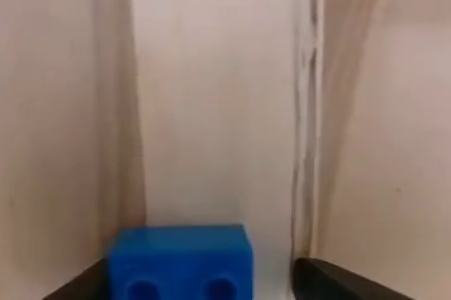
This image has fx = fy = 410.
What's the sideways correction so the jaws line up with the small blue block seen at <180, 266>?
Left 0.01 m
